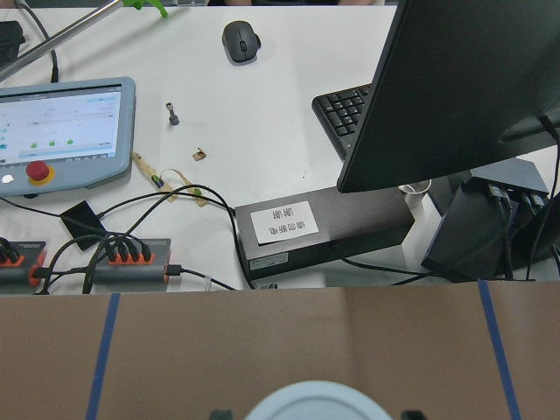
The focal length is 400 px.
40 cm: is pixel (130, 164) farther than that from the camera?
yes

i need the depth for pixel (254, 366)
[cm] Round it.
40 cm

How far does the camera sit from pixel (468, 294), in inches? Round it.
17 in

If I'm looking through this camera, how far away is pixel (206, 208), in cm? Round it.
61 cm

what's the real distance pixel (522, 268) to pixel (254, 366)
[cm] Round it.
40 cm

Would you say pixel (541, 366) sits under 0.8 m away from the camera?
yes

